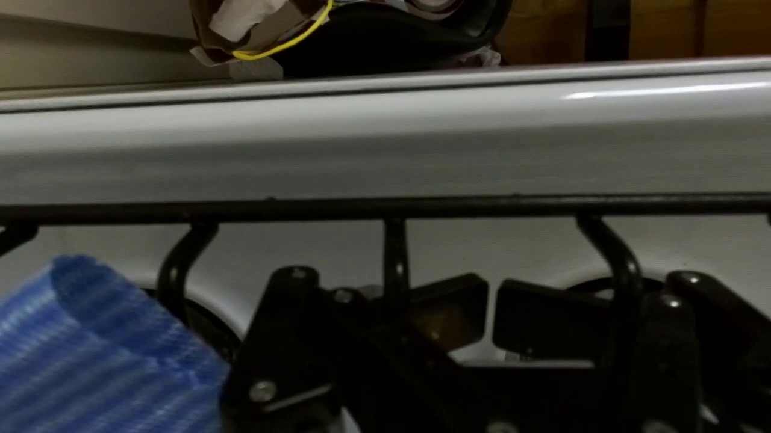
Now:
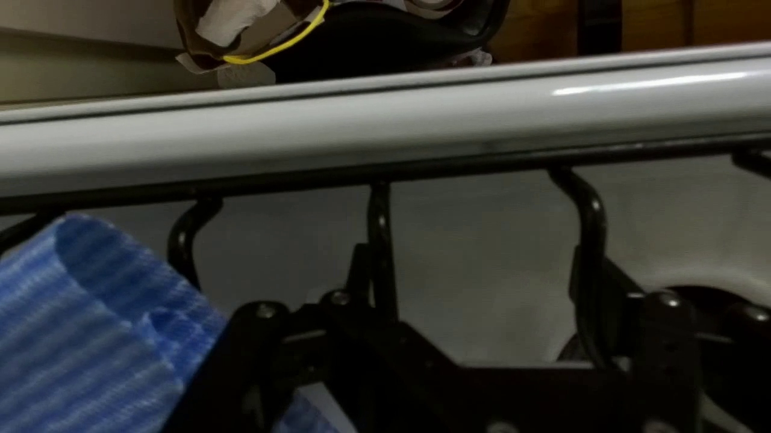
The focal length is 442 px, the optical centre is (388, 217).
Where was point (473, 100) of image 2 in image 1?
[436, 104]
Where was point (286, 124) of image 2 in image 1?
[275, 119]
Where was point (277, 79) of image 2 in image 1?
[284, 74]
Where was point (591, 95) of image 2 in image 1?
[538, 103]
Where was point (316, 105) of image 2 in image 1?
[302, 104]
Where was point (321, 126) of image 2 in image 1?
[305, 122]
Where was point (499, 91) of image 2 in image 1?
[459, 96]
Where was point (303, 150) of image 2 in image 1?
[290, 142]
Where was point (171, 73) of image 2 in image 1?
[187, 63]
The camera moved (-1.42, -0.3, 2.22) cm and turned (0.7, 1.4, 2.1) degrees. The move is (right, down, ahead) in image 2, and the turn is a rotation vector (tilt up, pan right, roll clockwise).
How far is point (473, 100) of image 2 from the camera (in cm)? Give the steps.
Same point in image 1: (436, 104)
Lens distortion: small
Corrected for the turn = (436, 104) rotated by (-0.7, -1.4, -2.1) degrees = (421, 109)
Parallax in x = 421 - 473 = -52 px
Pixels from centre = 421 - 388 = 33 px
Depth = (focal length * move right - pixels from centre * move ahead) / parallax = (442 * (-1.42) - 33 * 2.22) / (-52) = (-627.64 - 73.26) / (-52) = -700.9 / (-52) = 13.5 cm
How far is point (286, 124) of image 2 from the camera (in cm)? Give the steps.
Same point in image 1: (275, 119)
Lens distortion: small
Corrected for the turn = (275, 119) rotated by (-0.7, -1.4, -2.1) degrees = (260, 128)
Parallax in x = 260 - 286 = -26 px
Pixels from centre = 260 - 388 = -128 px
Depth = (focal length * move right - pixels from centre * move ahead) / parallax = (442 * (-1.42) - (-128) * 2.22) / (-26) = (-627.64 - (-284.16)) / (-26) = -343.48 / (-26) = 13.2 cm
